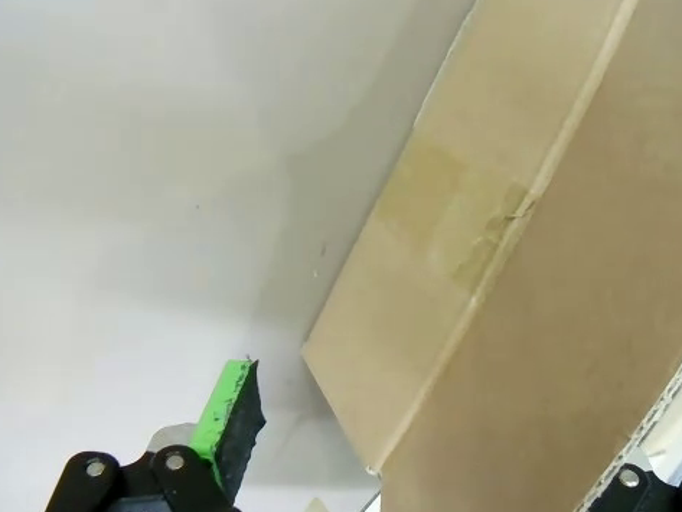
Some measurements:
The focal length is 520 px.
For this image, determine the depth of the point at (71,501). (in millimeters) The camera is 85 millimeters from the point at (71,501).
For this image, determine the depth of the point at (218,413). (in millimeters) The camera is 116 millimeters from the point at (218,413).
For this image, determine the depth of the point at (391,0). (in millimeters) The camera is 231 millimeters from the point at (391,0).
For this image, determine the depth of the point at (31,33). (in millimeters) The camera is 178 millimeters from the point at (31,33).
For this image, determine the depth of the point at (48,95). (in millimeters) The camera is 193 millimeters from the point at (48,95).
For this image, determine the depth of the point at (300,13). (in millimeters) The camera is 219 millimeters from the point at (300,13).
